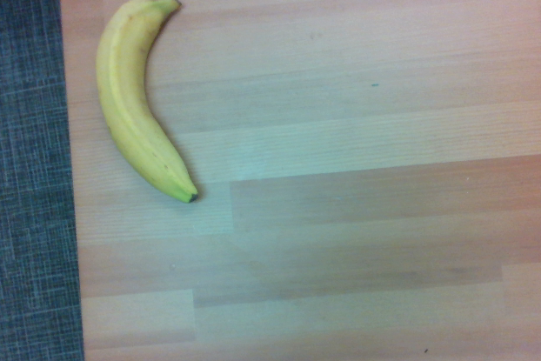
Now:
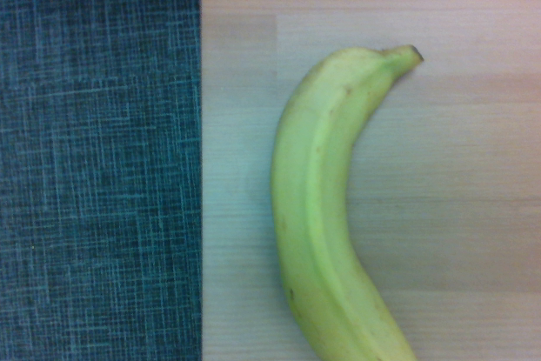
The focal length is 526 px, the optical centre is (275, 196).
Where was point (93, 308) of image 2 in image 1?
[50, 260]
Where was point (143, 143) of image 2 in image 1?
hidden
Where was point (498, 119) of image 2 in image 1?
[227, 34]
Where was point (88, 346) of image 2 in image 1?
[48, 291]
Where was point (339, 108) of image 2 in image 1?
[126, 27]
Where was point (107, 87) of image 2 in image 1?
[48, 84]
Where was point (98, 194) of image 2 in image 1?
[48, 169]
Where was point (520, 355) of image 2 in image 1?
[248, 161]
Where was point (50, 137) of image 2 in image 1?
[6, 128]
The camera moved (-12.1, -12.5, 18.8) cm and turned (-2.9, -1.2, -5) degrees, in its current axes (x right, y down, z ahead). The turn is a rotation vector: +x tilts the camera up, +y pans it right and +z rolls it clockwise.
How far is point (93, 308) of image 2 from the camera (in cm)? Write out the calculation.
Match in image 1: (50, 260)
Lens distortion: small
With the camera's turn undone = (50, 260) rotated by (2.9, 1.2, 5) degrees = (60, 214)
Shift in y = 214 - 308 = -94 px
Pixels from centre = 214 - 196 = 18 px
Depth = (focal length * move down - pixels from centre * move ahead) / shift = (526 * (-12.5) - 18 * 18.8) / (-94) = (-6575 - 338.4) / (-94) = -6913.4 / (-94) = 73.5 cm
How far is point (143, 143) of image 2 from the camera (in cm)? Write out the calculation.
Match in image 1: hidden, so can't triangulate
Depth by eye ~ 74.3 cm
